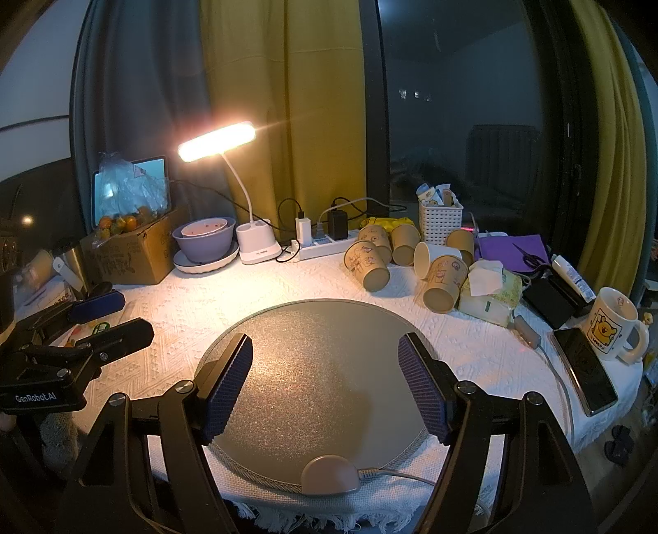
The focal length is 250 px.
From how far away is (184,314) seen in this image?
40.2 cm

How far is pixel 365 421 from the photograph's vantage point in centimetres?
22.4

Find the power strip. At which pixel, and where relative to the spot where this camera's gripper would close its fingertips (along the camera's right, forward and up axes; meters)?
[325, 245], offset (-0.003, 0.465, 0.091)

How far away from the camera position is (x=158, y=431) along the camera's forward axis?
0.185 ft

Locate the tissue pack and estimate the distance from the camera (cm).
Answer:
[491, 294], 31.5 cm

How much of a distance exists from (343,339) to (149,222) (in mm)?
515

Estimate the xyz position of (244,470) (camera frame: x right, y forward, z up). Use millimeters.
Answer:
(-77, 174, -191)

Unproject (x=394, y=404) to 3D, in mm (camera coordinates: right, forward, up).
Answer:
(74, 239, -147)

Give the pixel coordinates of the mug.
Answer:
[614, 331]

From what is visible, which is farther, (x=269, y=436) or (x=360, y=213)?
(x=360, y=213)

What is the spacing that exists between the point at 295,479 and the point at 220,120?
2.118 feet

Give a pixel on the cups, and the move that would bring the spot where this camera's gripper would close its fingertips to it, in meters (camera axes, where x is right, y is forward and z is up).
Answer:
[404, 257], offset (0.165, 0.386, 0.061)

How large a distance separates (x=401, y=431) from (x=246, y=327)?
0.884ft

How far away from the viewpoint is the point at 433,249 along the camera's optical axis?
437 mm

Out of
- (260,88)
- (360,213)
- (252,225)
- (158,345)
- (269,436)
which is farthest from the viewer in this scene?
(360,213)

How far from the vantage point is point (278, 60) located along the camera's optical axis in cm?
43.6

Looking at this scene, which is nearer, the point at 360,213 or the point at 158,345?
the point at 158,345

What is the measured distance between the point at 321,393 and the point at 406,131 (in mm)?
652

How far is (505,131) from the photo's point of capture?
631 mm

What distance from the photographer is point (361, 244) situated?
0.477 m

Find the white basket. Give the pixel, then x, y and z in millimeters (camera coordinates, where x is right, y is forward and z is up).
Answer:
(439, 222), at (261, 534, 107)

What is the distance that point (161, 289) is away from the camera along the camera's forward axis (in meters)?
0.476
